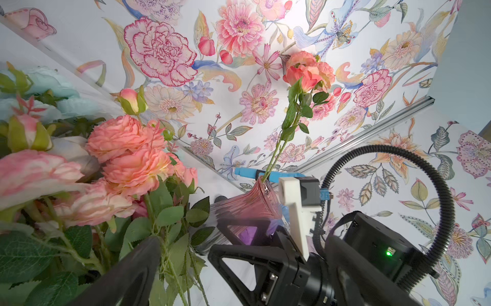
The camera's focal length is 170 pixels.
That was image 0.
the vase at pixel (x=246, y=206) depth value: 37.7 cm
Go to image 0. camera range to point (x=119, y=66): 39.9 cm
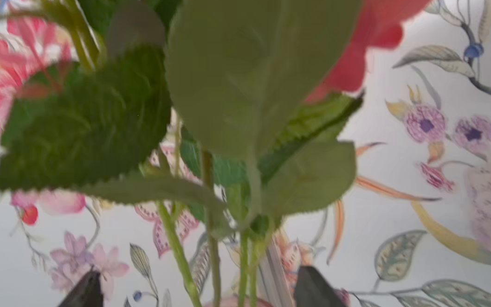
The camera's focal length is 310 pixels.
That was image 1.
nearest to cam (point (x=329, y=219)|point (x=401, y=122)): point (x=401, y=122)
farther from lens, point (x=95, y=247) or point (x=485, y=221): point (x=95, y=247)
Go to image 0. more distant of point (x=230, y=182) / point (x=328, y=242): point (x=230, y=182)
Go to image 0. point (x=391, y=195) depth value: 70.0 cm
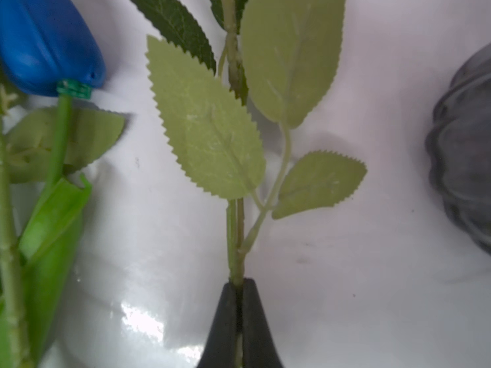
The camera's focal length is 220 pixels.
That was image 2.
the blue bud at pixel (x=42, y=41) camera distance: 7.1 cm
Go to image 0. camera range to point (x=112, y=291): 6.3 cm
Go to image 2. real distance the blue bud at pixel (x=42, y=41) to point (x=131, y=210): 6.6 cm
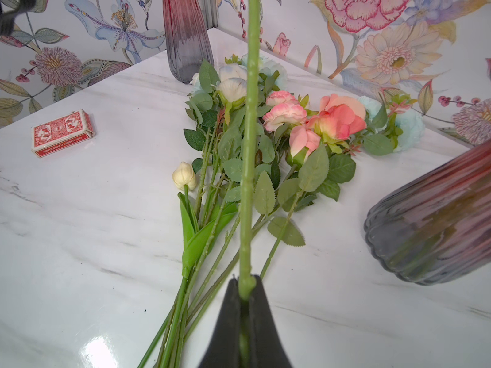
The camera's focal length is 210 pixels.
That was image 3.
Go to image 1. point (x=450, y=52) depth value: 31.5 cm
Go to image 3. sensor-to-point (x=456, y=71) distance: 35.8 cm
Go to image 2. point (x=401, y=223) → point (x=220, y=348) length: 9.8 cm
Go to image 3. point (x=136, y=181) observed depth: 33.7 cm
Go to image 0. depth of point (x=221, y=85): 49.5 cm
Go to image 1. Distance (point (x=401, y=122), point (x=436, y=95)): 4.2 cm
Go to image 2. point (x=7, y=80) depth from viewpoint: 7.5 cm
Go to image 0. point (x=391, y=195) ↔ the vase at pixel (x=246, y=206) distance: 68.0 cm
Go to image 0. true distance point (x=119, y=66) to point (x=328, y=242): 50.6 cm
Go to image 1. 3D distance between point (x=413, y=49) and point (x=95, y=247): 42.6 cm
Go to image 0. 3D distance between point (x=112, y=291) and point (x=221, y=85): 48.5 cm
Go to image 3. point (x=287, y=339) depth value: 23.5 cm
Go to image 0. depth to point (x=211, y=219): 38.8 cm
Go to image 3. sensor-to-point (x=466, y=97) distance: 36.9 cm
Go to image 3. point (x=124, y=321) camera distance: 24.1 cm
